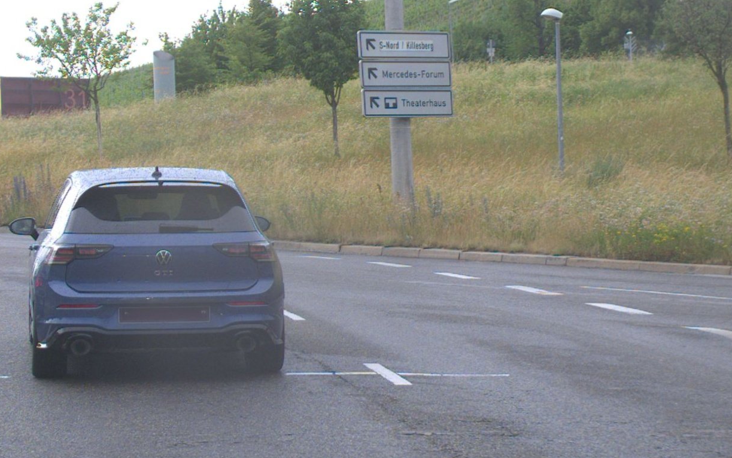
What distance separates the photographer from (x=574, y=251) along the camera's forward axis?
98.5ft

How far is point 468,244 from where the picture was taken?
106ft

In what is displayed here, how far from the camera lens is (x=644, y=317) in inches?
783

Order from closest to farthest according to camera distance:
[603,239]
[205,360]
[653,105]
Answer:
[205,360] → [603,239] → [653,105]

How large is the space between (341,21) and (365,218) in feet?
67.1

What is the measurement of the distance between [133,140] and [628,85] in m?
16.3

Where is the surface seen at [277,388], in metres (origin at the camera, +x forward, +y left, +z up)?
(13.58, 0.58, -1.05)

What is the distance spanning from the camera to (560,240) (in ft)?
102

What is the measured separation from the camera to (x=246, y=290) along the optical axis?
43.2 ft

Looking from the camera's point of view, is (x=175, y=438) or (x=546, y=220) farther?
(x=546, y=220)

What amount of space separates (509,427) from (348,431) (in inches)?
36.3

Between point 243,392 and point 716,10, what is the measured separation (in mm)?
34110

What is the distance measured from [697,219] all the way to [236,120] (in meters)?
43.2

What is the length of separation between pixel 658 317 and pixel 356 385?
6.63 m

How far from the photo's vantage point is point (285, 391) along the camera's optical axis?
13606mm

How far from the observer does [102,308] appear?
13031 mm

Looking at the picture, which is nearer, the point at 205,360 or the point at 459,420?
the point at 459,420

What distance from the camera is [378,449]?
36.0 ft

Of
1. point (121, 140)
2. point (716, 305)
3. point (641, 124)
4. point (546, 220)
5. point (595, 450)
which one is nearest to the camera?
point (595, 450)

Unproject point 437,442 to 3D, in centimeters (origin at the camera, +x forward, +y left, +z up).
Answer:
(1109, -38, -114)

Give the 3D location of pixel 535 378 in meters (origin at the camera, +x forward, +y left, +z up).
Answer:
(14.28, -1.18, -1.03)

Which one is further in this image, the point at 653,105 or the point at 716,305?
the point at 653,105

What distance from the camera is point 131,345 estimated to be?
13061mm
